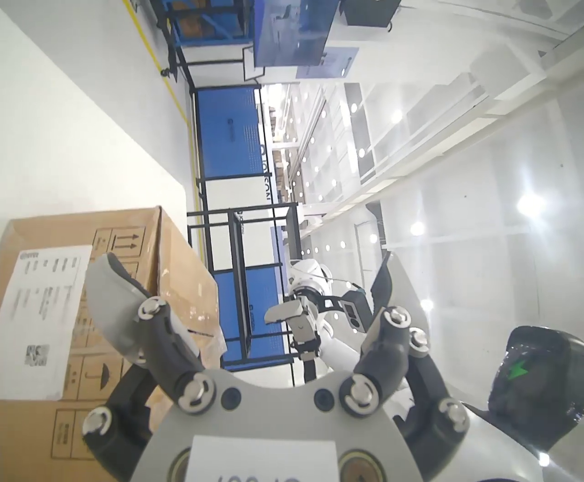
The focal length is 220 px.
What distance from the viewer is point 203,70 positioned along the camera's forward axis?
295.0cm

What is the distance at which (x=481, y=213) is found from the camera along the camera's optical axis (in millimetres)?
3665

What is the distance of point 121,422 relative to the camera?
65 mm

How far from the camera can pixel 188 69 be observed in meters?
2.872

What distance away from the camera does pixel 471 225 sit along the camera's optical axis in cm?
379.3

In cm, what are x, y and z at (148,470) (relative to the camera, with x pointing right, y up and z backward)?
(-2.9, -5.1, -4.4)

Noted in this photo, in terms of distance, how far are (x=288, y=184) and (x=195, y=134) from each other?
2.677 metres

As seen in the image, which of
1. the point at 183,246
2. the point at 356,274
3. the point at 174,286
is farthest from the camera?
the point at 356,274

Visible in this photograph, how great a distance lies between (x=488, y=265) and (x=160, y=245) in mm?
4959

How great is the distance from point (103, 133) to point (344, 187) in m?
5.422

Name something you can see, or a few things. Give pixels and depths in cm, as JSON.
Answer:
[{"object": "white label", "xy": [46, 310], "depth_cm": 17.3}]

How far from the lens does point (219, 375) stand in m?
0.061

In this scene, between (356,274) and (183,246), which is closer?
(183,246)

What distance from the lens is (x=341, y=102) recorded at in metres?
4.486

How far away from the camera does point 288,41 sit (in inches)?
89.31

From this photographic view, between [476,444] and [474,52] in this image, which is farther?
[474,52]

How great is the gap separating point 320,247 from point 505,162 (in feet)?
14.128

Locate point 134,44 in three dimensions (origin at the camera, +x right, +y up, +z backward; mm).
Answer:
(-1197, 1664, -1663)
